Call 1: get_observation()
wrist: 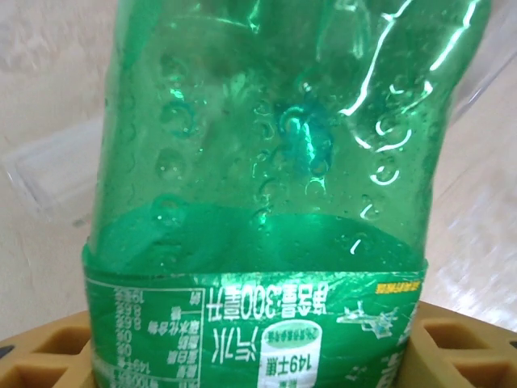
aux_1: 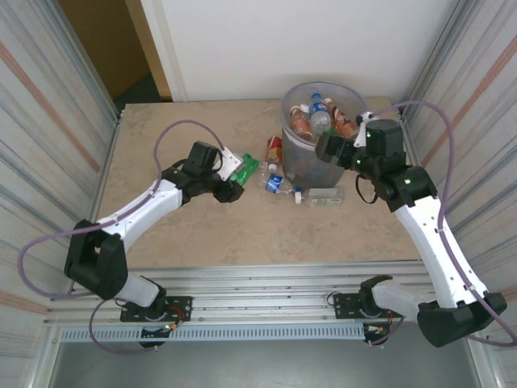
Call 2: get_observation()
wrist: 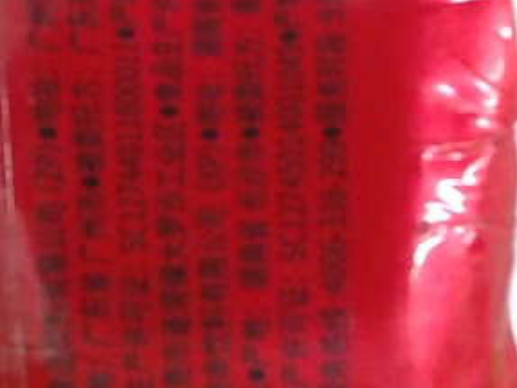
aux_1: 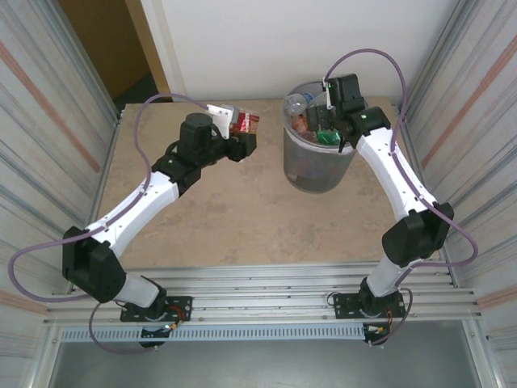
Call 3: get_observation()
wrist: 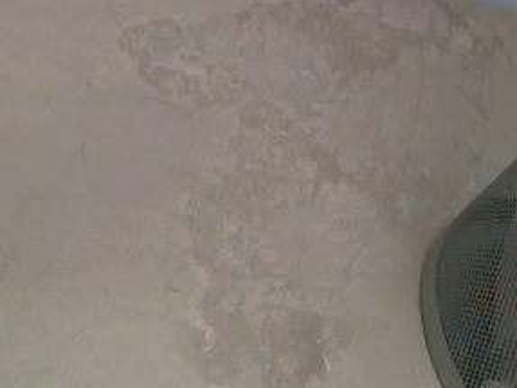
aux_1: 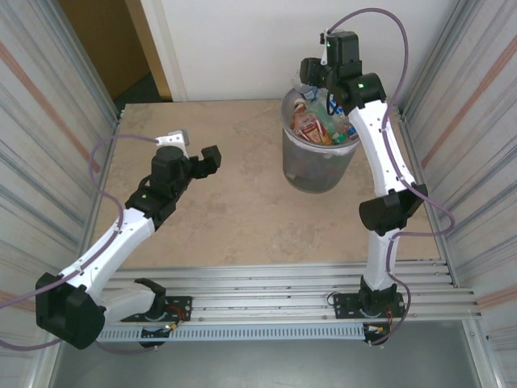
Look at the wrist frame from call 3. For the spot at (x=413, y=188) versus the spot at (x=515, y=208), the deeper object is the spot at (x=413, y=188).
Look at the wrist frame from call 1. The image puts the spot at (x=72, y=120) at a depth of 11.4 inches.
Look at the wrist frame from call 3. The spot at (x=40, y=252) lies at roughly 14.5 inches from the camera.
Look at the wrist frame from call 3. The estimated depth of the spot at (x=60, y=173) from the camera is 15.7 inches.
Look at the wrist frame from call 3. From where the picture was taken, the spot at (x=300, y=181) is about 18.7 inches away.
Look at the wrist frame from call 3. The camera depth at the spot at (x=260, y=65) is 20.5 inches.
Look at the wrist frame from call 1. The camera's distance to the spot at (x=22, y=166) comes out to 8.0 inches.
